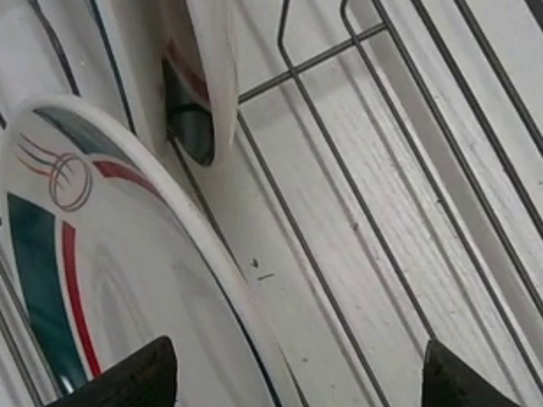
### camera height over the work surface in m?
~0.313 m

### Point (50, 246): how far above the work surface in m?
~0.055 m

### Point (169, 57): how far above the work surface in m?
~0.122 m

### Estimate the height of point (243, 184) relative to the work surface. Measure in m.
~0.000 m

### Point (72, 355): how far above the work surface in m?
~0.023 m

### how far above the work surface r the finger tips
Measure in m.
~0.163 m

